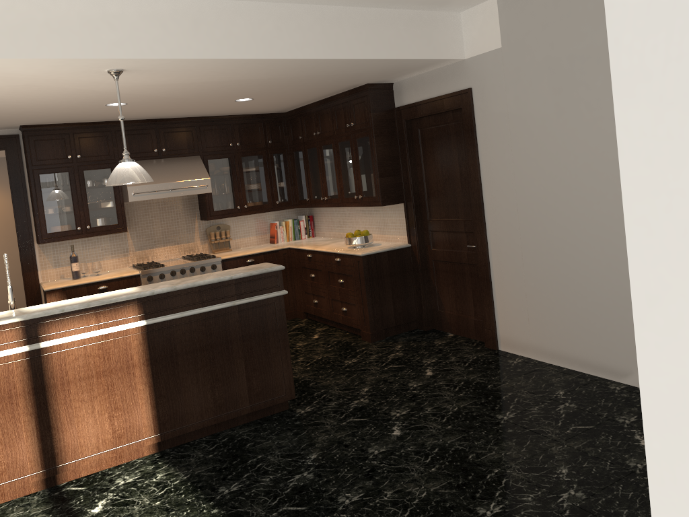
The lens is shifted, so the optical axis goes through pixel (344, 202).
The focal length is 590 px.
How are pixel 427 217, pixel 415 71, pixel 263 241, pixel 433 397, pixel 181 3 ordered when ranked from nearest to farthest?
pixel 181 3
pixel 433 397
pixel 415 71
pixel 427 217
pixel 263 241

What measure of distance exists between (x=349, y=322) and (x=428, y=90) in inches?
100

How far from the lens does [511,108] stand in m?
4.83

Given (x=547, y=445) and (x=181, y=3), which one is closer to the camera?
(x=547, y=445)

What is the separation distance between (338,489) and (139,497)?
3.80 ft

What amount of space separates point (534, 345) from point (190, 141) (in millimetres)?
4477

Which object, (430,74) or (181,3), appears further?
(430,74)

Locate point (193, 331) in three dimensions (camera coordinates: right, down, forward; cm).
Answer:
(-103, 88, 405)

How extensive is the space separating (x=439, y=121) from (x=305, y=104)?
197cm

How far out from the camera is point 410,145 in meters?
6.10

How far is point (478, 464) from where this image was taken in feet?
11.0

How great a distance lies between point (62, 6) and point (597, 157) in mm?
3654

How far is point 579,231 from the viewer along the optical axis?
4405 millimetres

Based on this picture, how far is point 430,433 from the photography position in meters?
3.79

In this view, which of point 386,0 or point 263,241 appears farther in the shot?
point 263,241

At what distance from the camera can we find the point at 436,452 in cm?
354

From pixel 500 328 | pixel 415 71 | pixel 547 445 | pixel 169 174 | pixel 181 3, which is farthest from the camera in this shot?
pixel 169 174

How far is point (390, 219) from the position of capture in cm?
650

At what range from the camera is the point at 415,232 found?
6.13 meters

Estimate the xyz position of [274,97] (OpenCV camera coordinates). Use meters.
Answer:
(-0.74, -1.10, 6.28)

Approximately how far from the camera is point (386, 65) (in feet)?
16.7

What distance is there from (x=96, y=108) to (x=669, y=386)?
5.87 m

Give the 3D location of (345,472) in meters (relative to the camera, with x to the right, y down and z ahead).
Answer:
(0.01, 1.56, 3.42)
